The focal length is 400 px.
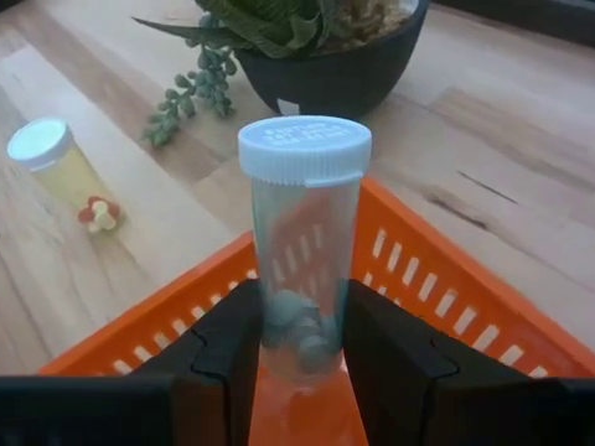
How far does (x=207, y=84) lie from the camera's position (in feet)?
0.794

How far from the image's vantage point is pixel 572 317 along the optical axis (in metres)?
0.159

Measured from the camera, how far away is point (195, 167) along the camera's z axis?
0.227 m

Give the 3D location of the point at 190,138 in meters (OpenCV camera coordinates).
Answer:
(-0.066, -0.052, 0.243)

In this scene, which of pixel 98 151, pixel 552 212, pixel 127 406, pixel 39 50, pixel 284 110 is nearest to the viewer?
pixel 127 406

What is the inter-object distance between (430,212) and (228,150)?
115 millimetres

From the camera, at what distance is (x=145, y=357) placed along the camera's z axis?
124mm

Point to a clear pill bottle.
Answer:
(303, 236)

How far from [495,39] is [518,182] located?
0.120 m

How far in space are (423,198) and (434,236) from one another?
82 millimetres

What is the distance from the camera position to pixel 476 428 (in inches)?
1.97

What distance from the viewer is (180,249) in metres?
0.195

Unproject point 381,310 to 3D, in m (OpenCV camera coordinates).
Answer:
(0.017, 0.018, 0.086)

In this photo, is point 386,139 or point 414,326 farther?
point 386,139

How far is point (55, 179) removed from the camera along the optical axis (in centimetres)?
16.9

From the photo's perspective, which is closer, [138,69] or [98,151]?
[98,151]

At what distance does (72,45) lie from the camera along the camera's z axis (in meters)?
0.333

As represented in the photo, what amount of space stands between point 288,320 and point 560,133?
0.191 metres
